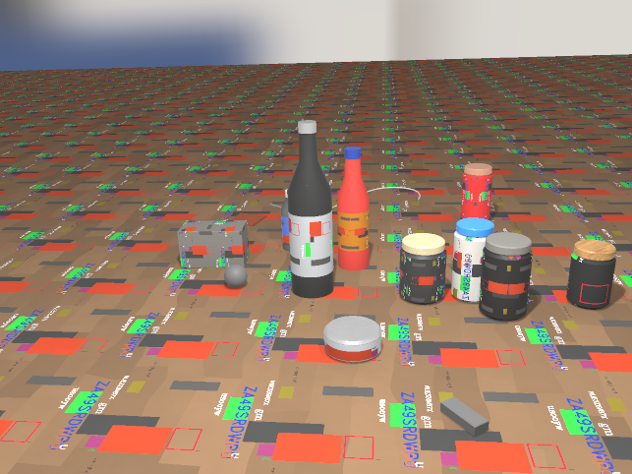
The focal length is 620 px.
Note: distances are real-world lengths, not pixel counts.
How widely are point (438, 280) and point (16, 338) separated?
69.0cm

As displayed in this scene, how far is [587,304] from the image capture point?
101.2cm

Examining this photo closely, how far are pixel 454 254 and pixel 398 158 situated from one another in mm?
1033

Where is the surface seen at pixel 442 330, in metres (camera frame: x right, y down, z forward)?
(0.197, 0.146, 0.967)

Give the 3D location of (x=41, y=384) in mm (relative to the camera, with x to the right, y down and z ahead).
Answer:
(-382, 205, 858)

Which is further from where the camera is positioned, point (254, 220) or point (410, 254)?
point (254, 220)

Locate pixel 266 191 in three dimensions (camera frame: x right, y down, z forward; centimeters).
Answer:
(-13.7, -12.7, 173.0)

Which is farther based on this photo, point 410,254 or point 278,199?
point 278,199

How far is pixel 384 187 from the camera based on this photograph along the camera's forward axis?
1715mm

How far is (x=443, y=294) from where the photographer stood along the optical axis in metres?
1.062

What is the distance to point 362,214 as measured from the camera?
116.0 cm

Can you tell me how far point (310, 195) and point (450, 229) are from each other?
0.487 meters

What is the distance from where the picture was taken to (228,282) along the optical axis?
1121 mm

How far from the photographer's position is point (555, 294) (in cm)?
107.5

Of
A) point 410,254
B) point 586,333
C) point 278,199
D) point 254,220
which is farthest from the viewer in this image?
point 278,199

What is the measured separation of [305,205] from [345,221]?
0.156 metres

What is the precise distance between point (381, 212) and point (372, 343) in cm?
67.7

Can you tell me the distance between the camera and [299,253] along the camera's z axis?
1064 mm

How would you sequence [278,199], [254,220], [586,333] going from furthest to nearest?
1. [278,199]
2. [254,220]
3. [586,333]

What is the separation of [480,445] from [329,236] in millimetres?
458

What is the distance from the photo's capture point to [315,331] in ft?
3.200

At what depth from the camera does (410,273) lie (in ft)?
3.399
